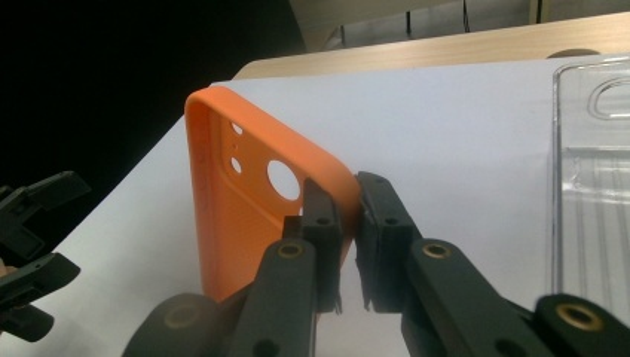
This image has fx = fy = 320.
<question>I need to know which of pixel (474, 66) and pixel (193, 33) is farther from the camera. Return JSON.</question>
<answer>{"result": "pixel (193, 33)"}</answer>
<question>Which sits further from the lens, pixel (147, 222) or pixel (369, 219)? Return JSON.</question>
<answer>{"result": "pixel (147, 222)"}</answer>
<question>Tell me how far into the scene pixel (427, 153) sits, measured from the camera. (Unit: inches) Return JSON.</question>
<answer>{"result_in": 11.6}</answer>
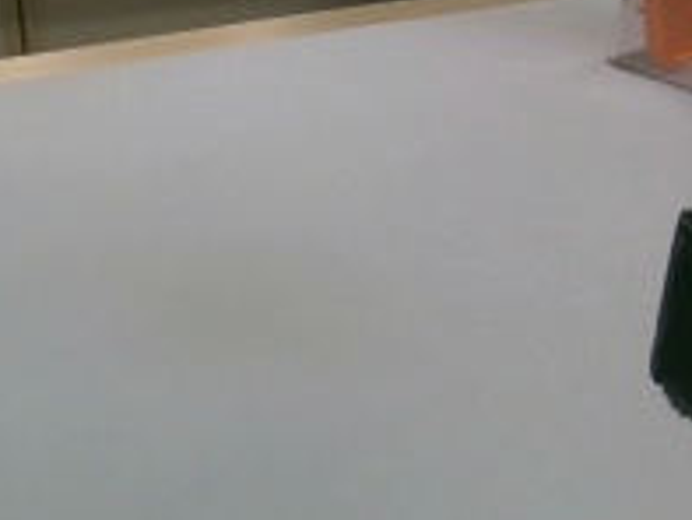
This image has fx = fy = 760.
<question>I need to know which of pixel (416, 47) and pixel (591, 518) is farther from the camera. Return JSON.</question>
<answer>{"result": "pixel (416, 47)"}</answer>
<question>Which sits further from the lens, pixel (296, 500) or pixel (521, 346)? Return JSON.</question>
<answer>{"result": "pixel (521, 346)"}</answer>
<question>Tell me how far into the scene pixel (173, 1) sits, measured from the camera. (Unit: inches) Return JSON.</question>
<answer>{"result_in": 61.5}</answer>
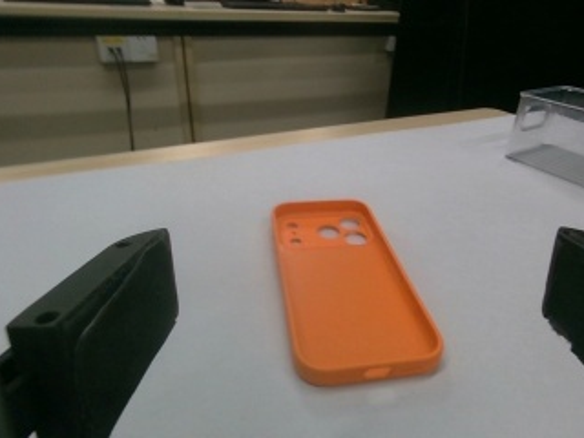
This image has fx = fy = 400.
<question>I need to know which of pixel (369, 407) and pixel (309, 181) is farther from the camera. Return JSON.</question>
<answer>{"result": "pixel (309, 181)"}</answer>
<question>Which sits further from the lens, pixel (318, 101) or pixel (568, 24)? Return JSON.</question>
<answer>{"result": "pixel (318, 101)"}</answer>
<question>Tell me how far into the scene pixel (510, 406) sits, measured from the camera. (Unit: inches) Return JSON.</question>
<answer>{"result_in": 6.7}</answer>
